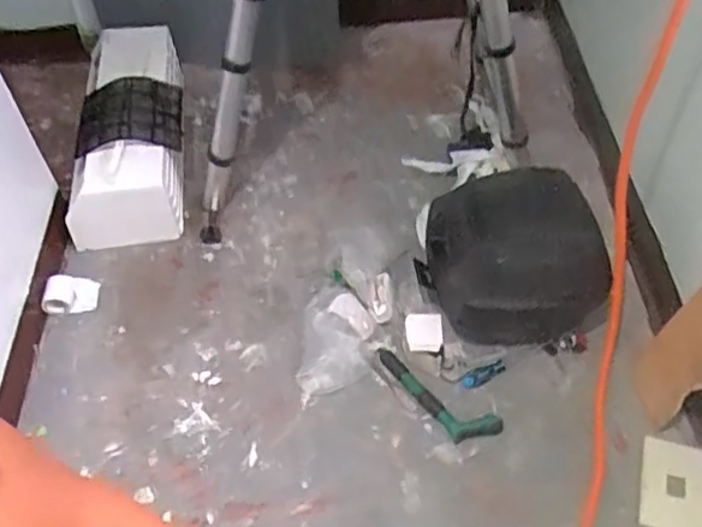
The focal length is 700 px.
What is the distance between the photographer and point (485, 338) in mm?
1653

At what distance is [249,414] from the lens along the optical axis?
1570mm

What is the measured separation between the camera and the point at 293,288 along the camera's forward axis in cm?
175.6

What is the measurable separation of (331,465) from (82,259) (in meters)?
0.841

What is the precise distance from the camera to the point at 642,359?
5.053ft

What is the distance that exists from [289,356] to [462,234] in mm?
527

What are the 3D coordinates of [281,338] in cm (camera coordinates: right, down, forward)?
(-16.6, 18.1, 169.3)

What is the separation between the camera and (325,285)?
175.4 cm

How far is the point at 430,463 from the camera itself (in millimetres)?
1522

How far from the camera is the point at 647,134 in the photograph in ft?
5.391

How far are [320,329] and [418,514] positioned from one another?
487 mm

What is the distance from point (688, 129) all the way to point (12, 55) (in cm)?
185.1

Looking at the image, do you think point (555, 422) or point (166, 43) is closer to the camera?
point (555, 422)

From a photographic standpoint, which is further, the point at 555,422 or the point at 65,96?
the point at 65,96

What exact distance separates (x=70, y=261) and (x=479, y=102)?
4.124 ft

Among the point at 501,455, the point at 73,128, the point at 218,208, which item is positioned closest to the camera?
the point at 501,455

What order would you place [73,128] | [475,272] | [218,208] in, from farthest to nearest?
[73,128]
[218,208]
[475,272]

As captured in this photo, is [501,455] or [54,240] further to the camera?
[54,240]

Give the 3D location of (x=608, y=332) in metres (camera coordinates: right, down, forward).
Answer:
(0.604, 0.162, 1.649)

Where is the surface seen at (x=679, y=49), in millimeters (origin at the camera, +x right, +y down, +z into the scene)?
(706, -458, 1511)

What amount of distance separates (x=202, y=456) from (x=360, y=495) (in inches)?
13.74

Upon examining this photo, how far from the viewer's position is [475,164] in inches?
80.59

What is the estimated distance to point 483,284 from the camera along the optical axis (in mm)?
1683
